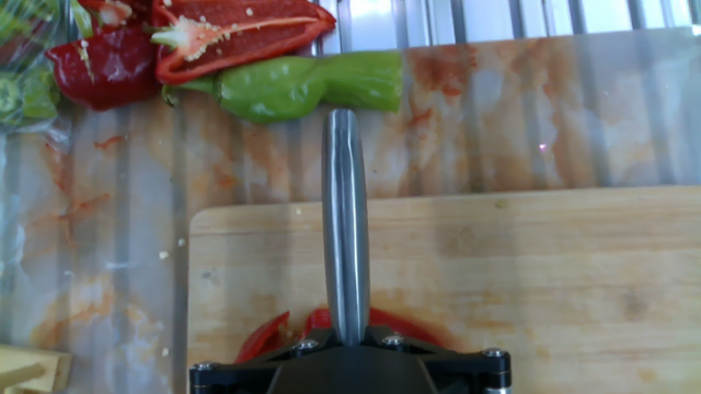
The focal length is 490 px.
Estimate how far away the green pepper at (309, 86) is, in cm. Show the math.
Physical size: about 12.3 cm
Opposite edges: (212, 95), (401, 78)
Size in pixels = sqrt((401 - 212)^2 + (95 - 78)^2) = 190 px
Distance = focal length * physical size / size in pixels = 490 * 12.3 / 190 = 31.7 cm
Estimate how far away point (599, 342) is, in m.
0.290
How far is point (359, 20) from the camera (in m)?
0.354
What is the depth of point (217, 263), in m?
0.314
